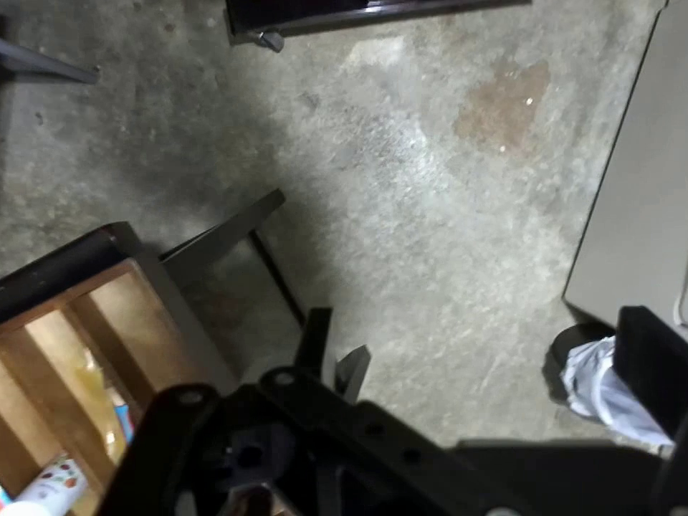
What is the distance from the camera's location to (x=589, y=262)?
1.138m

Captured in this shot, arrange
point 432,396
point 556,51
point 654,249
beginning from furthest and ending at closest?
point 432,396, point 556,51, point 654,249

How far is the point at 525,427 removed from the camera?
128.5cm

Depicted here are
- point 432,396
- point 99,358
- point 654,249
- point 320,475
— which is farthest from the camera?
point 432,396

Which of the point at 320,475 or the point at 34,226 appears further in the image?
the point at 34,226

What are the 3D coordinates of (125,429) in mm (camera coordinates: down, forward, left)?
(166, 525, 211)

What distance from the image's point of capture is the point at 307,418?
100 mm

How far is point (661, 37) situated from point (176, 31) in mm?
1029

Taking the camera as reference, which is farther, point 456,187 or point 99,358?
point 456,187

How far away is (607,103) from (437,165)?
410 mm

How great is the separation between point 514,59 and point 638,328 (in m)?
1.140

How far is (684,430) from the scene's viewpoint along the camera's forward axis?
0.286 feet

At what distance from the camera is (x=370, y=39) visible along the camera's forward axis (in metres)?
1.134

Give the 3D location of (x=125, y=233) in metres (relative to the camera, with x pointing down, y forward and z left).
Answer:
(-0.024, 0.517, 0.208)

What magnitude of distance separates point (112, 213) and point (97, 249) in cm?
76.5

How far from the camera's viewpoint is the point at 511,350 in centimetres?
125.2

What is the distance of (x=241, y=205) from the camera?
119.6 cm

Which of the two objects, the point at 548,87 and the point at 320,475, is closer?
the point at 320,475

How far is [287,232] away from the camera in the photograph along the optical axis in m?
1.206

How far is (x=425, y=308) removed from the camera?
1.235 metres

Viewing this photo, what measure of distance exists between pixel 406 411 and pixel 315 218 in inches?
20.43

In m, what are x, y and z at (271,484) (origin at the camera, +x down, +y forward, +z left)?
(0.050, 0.117, 0.016)

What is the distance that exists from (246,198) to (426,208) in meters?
0.406
